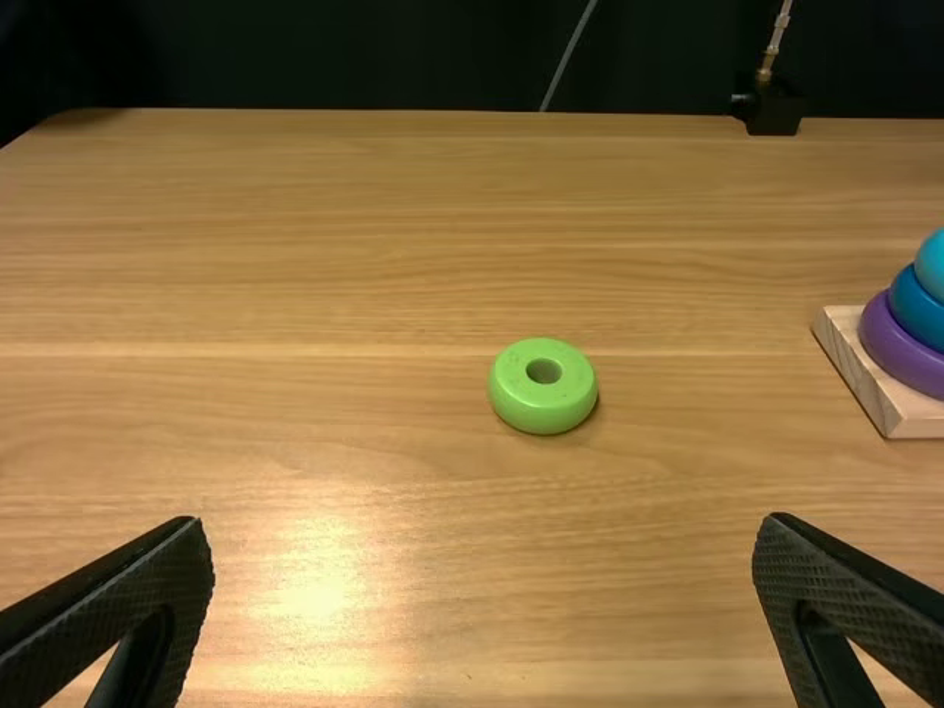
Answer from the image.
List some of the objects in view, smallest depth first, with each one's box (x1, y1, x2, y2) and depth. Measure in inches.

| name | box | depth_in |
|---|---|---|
| ring stacking toy | [858, 291, 944, 400] | 10.4 |
| green toy ring | [488, 338, 597, 435] | 10.5 |

